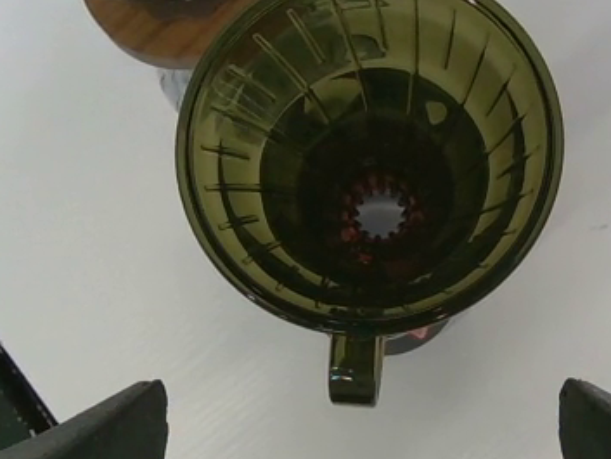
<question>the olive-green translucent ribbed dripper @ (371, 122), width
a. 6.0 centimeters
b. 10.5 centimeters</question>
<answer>b</answer>
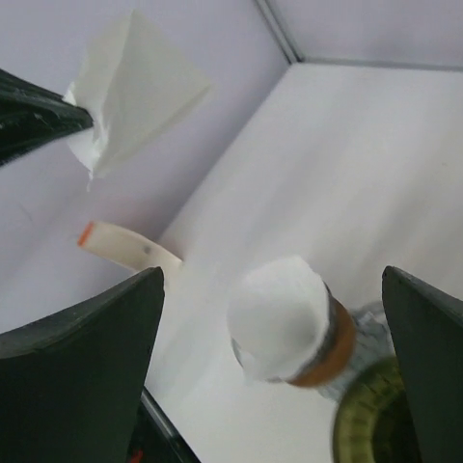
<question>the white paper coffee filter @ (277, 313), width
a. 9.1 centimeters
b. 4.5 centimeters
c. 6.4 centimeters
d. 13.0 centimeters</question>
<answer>a</answer>
